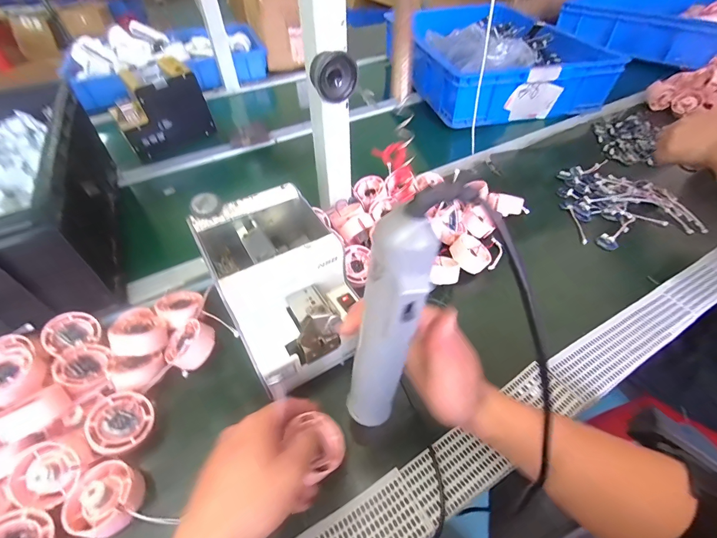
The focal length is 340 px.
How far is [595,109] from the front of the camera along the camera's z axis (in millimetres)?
844

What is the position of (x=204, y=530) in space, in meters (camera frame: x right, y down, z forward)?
(-0.098, 0.166, 0.216)

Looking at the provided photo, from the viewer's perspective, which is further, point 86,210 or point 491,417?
point 86,210

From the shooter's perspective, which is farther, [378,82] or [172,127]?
[378,82]

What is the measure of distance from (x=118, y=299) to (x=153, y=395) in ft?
0.524

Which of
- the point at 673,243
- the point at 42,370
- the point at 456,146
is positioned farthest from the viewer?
the point at 456,146

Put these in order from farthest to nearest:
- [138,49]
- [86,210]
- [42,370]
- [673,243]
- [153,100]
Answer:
[138,49]
[153,100]
[673,243]
[86,210]
[42,370]

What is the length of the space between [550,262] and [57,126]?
788 mm

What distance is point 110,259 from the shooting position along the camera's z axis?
49.8cm

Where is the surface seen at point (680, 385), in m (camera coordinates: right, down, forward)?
(0.563, 0.203, 0.592)

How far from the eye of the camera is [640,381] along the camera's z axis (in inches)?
25.06

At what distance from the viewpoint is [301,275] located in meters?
0.339

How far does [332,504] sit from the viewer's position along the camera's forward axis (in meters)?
0.303

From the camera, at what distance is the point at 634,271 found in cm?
54.5

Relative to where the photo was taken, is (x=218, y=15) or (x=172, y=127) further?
(x=218, y=15)

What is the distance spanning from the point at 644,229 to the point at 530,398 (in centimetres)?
41.7

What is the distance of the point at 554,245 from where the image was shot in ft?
1.852

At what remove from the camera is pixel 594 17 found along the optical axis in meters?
1.086

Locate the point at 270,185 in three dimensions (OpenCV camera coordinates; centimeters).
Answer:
(-31.0, -29.5, 119.3)

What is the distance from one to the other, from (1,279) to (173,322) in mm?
171

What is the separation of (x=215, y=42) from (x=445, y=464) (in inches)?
43.14

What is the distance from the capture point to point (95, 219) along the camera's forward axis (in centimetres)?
48.8

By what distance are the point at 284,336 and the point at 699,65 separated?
4.299 feet
